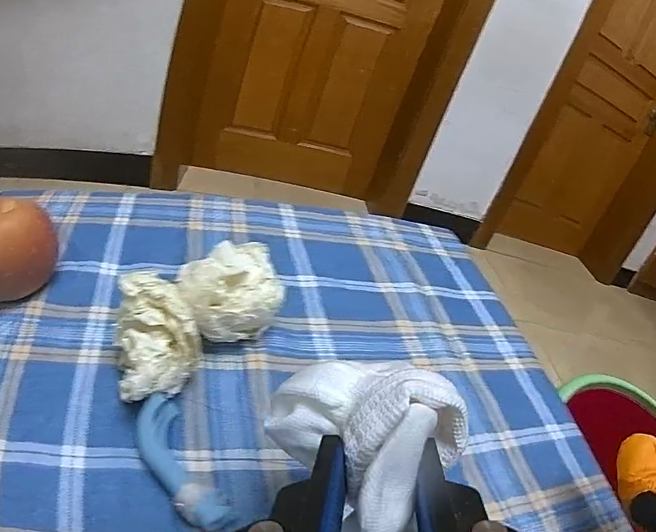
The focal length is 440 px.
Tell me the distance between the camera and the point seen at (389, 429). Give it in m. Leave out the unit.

0.11

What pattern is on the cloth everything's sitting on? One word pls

Plaid

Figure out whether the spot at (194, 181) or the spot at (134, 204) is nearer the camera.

spot at (134, 204)

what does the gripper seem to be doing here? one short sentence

It seems to be handling a bunched-up white cloth item on the plaid surface.

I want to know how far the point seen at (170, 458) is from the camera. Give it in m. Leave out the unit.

0.18

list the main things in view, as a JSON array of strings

["round reddish fruit", "two crumpled cream-colored bundles", "curved light blue object", "white cloth item", "black gripper jaws", "blue plaid cloth", "wooden doors", "round container with green rim", "orange item"]

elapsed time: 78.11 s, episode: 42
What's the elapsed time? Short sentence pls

The elapsed time is 78.11 s.

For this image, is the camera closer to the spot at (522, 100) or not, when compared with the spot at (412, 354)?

Nope.

